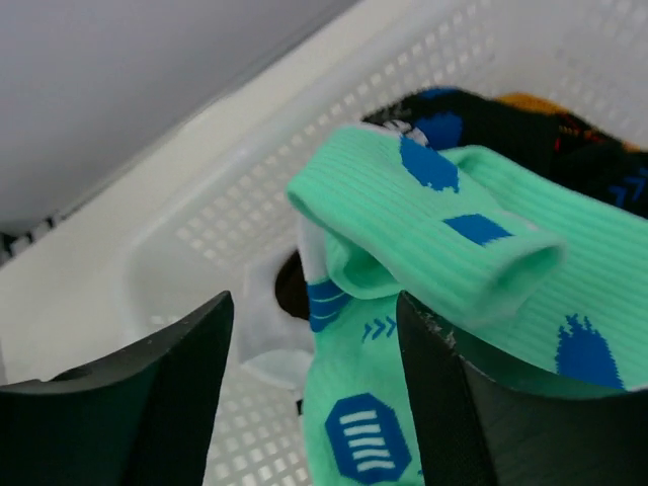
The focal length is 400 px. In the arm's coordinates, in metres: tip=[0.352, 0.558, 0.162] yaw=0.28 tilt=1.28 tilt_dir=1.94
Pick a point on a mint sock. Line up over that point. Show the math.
Mint sock: pixel (358, 422)
Spot straight below the gripper: (356, 337)
Offset right in the picture ≈ 0.000 m
Offset up in the picture ≈ -0.045 m
Picture right, in the arm's axes = (cos(yaw), sin(yaw)) = (cos(0.28), sin(0.28)) = (0.961, 0.276)
Picture up, in the arm's axes = (-sin(yaw), cos(yaw)) = (-0.276, 0.961)
Move = offset right × picture right + offset up × picture up = 0.000 × (0.961, 0.276) + (-0.045) × (-0.276, 0.961) = (0.012, -0.043) m
Target = tip + move = (0.352, 0.558) + (0.012, -0.043) = (0.364, 0.515) m
Distance to move = √(0.012² + (-0.043)²) = 0.045 m
Lined up before the move (within 0.02 m)? 0.045 ≥ 0.02, so no
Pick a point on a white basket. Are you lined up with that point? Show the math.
White basket: pixel (574, 53)
Spot straight below the gripper: (356, 337)
Offset right in the picture ≈ 0.149 m
Offset up in the picture ≈ 0.174 m
Picture right, in the arm's axes = (cos(yaw), sin(yaw)) = (cos(0.28), sin(0.28)) = (0.961, 0.276)
Picture up, in the arm's axes = (-sin(yaw), cos(yaw)) = (-0.276, 0.961)
Move = offset right × picture right + offset up × picture up = 0.149 × (0.961, 0.276) + 0.174 × (-0.276, 0.961) = (0.095, 0.208) m
Target = tip + move = (0.352, 0.558) + (0.095, 0.208) = (0.447, 0.766) m
Distance to move = √(0.095² + 0.208²) = 0.229 m
Lined up (within 0.02 m)? 0.229 ≥ 0.02, so no
